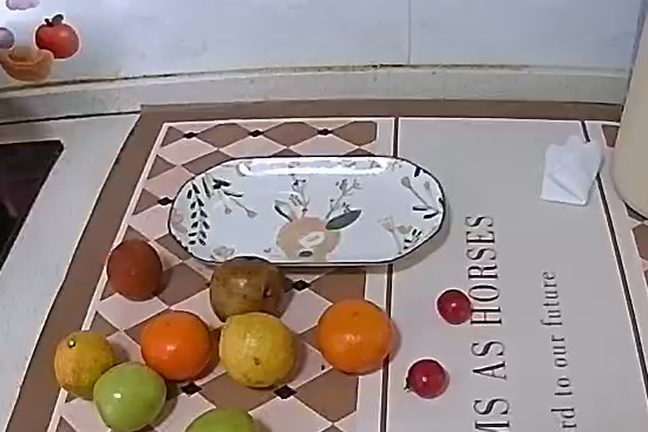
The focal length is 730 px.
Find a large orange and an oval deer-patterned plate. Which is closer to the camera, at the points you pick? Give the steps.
Large orange: at (354, 339), depth ≈ 59.6 cm
Oval deer-patterned plate: at (295, 210), depth ≈ 74.8 cm
Comparison: 59.6 < 74.8
Closer to the camera: large orange
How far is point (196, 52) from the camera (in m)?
0.851
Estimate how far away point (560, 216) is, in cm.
74.7
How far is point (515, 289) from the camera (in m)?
0.680
